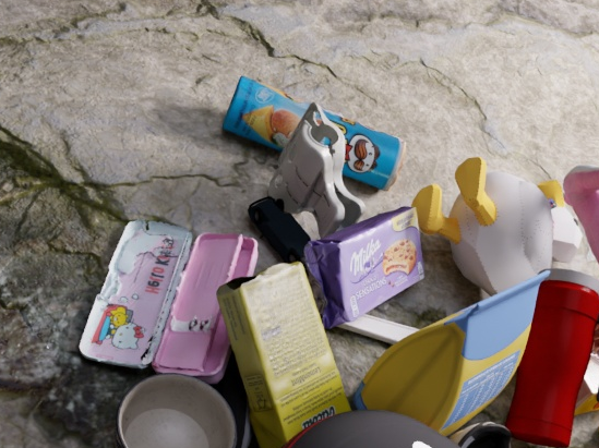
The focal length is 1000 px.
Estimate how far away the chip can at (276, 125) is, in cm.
128.1
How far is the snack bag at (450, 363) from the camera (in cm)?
106.5
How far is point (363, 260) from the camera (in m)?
1.129
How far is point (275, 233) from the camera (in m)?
1.172
